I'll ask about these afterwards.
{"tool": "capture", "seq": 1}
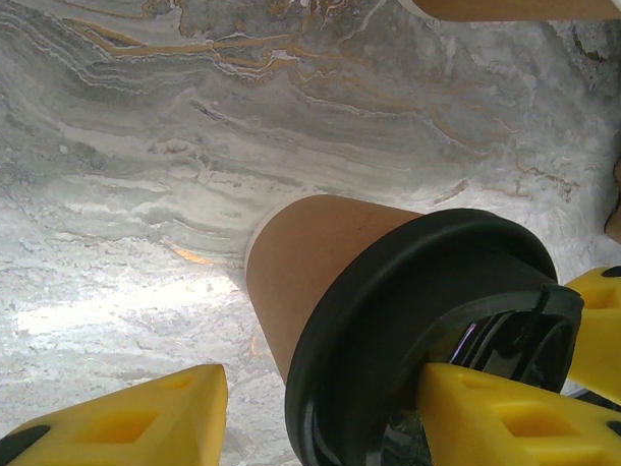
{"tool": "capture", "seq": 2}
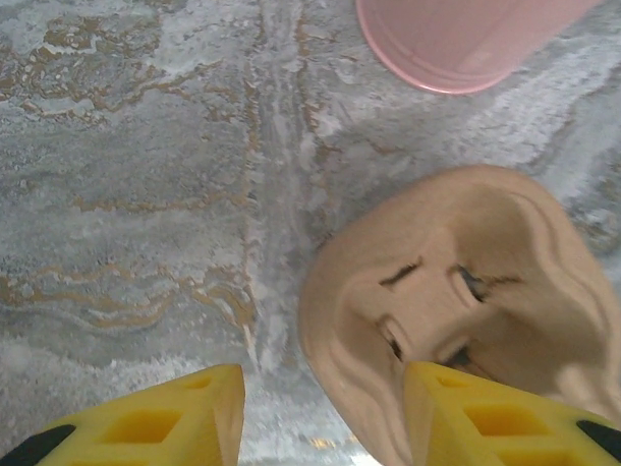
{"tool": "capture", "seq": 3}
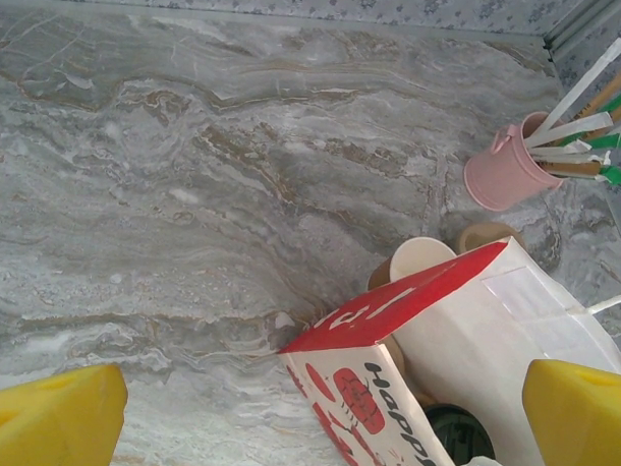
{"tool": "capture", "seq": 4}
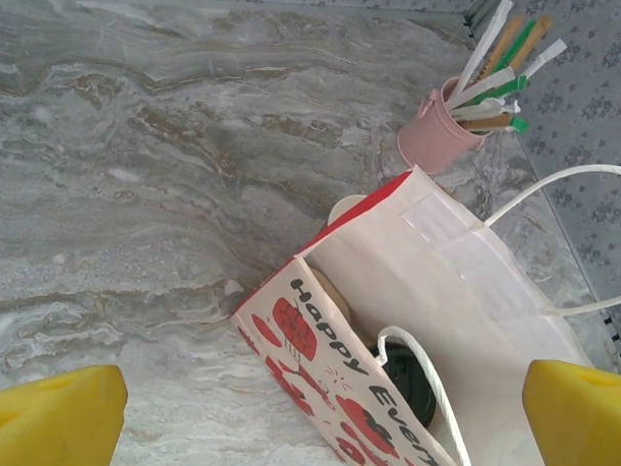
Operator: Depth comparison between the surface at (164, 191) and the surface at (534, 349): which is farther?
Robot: surface at (164, 191)
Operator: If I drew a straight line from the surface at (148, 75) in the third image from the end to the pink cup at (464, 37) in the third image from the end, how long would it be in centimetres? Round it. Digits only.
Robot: 14
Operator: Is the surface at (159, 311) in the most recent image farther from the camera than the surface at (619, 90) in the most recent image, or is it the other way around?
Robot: surface at (619, 90) in the most recent image
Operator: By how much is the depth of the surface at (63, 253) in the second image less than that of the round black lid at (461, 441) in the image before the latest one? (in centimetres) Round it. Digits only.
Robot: 16
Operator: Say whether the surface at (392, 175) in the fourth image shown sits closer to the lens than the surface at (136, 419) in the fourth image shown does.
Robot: no
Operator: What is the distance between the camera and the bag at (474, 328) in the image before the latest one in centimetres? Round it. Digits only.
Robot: 32
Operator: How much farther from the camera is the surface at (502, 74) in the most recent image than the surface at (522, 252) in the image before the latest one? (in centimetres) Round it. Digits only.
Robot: 19
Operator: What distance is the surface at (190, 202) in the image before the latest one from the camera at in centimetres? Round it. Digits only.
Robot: 45
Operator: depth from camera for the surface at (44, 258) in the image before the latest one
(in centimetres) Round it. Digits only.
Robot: 40
